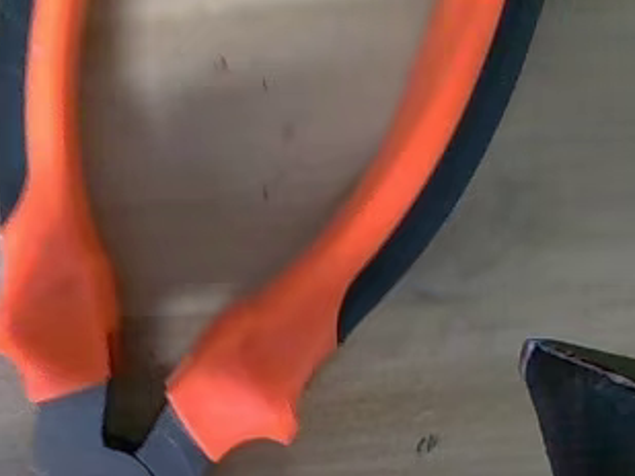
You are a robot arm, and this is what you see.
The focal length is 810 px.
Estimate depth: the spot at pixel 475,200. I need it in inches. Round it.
5 in.
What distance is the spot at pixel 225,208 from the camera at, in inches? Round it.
5 in.
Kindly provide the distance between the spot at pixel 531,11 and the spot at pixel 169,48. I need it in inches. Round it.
2 in.
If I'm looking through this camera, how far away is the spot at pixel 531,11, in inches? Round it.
5 in.
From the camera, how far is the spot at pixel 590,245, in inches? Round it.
5 in.
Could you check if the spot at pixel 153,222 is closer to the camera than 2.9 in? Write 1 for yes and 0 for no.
0
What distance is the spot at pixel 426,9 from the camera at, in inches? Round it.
5 in.
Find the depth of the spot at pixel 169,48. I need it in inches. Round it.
5 in.
